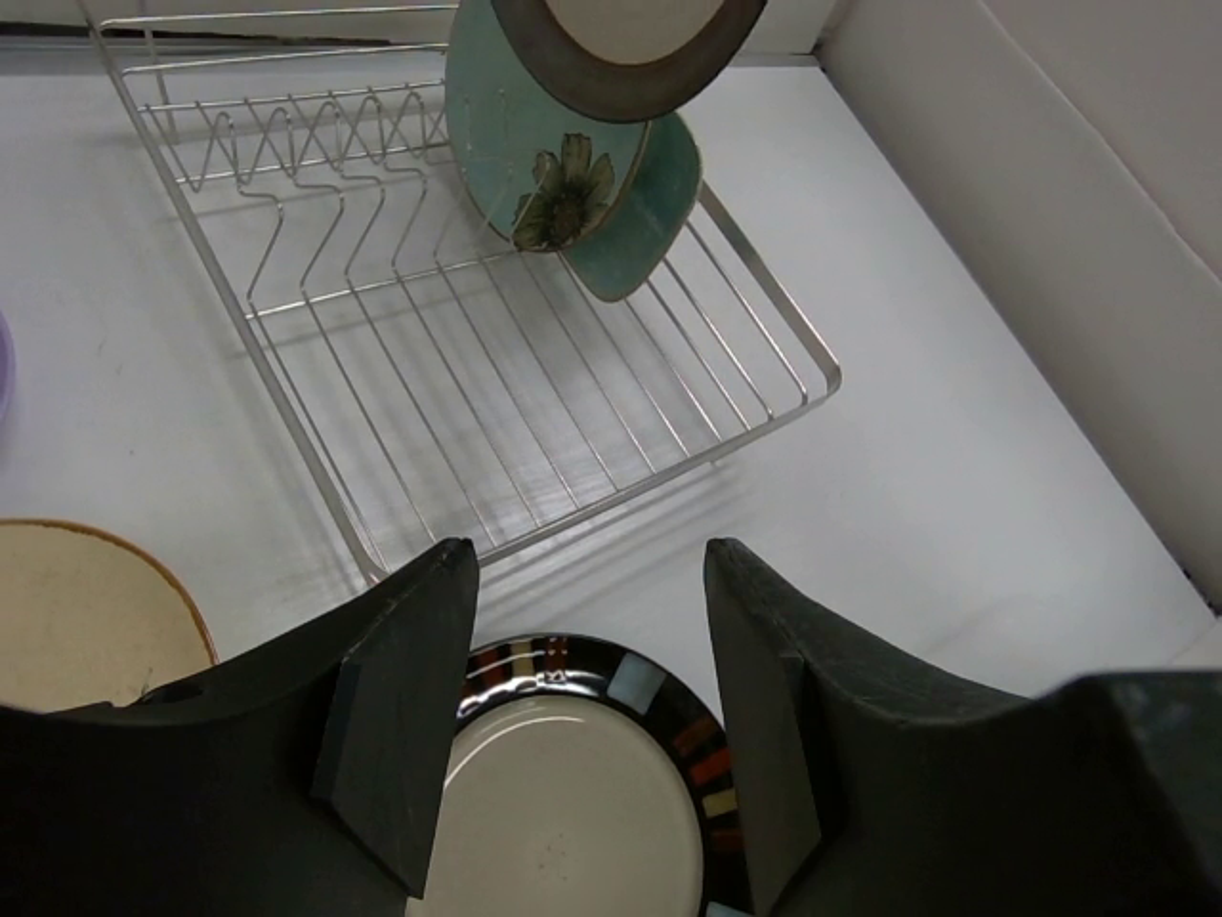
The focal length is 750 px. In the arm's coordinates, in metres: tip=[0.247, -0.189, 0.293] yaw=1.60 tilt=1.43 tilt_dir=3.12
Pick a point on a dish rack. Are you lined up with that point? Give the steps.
Dish rack: pixel (455, 390)
Where the gripper would land if lowered vertically: (418, 768)
Error right in the picture ≈ -0.007 m, after correcting for the viewing angle (in raw pixels, the point is right of the landing spot)
Error up in the picture ≈ 0.228 m
Picture right, in the arm's axes = (cos(yaw), sin(yaw)) = (cos(1.60), sin(1.60)) = (-0.029, 1.000)
Picture up, in the arm's axes = (-sin(yaw), cos(yaw)) = (-1.000, -0.029)
Move = error right * picture right + error up * picture up = -0.007 * (-0.029, 1.000) + 0.228 * (-1.000, -0.029) = (-0.228, -0.014) m
Goal = tip + move = (0.247, -0.189) + (-0.228, -0.014) = (0.019, -0.203) m
Length of the move = sqrt((-0.228)^2 + (-0.014)^2) = 0.228 m
Lined up (within 0.02 m)? 0.228 >= 0.02, so no
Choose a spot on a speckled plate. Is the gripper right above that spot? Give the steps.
Speckled plate: pixel (592, 803)
Where the gripper would land if lowered vertically: (418, 768)
Error right in the picture ≈ 0.092 m
Error up in the picture ≈ -0.014 m
Picture right, in the arm's axes = (cos(yaw), sin(yaw)) = (cos(1.60), sin(1.60)) = (-0.029, 1.000)
Picture up, in the arm's axes = (-sin(yaw), cos(yaw)) = (-1.000, -0.029)
Move = error right * picture right + error up * picture up = 0.092 * (-0.029, 1.000) + (-0.014) * (-1.000, -0.029) = (0.011, 0.092) m
Goal = tip + move = (0.247, -0.189) + (0.011, 0.092) = (0.258, -0.097) m
Length of the move = sqrt(0.011^2 + 0.092^2) = 0.093 m
Lined up (within 0.02 m)? 0.093 >= 0.02, so no
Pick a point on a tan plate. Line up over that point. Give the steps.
Tan plate: pixel (100, 625)
Where the gripper would land if lowered vertically: (418, 768)
Error right in the picture ≈ -0.157 m
Error up in the picture ≈ 0.053 m
Picture right, in the arm's axes = (cos(yaw), sin(yaw)) = (cos(1.60), sin(1.60)) = (-0.029, 1.000)
Picture up, in the arm's axes = (-sin(yaw), cos(yaw)) = (-1.000, -0.029)
Move = error right * picture right + error up * picture up = -0.157 * (-0.029, 1.000) + 0.053 * (-1.000, -0.029) = (-0.048, -0.159) m
Goal = tip + move = (0.247, -0.189) + (-0.048, -0.159) = (0.199, -0.348) m
Length of the move = sqrt((-0.048)^2 + (-0.159)^2) = 0.166 m
Already lined up (within 0.02 m)? 0.166 >= 0.02, so no
